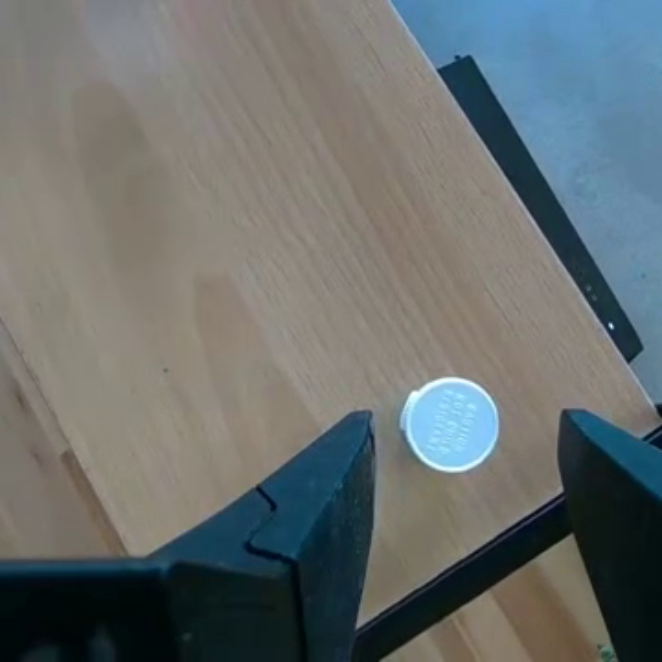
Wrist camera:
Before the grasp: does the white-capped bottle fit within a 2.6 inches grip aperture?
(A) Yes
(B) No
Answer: A
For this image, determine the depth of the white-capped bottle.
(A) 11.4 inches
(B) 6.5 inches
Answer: B
